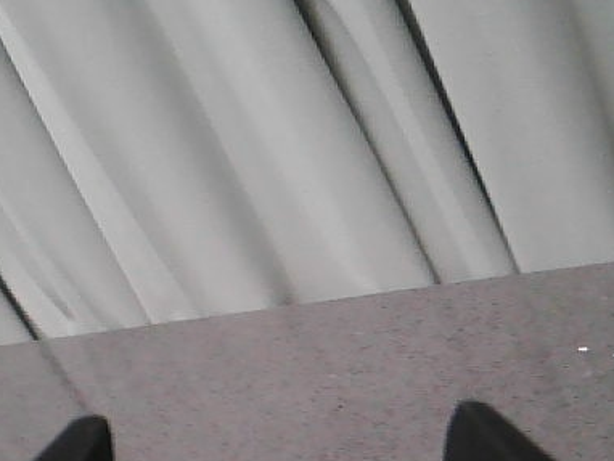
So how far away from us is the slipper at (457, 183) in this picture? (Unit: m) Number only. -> not visible
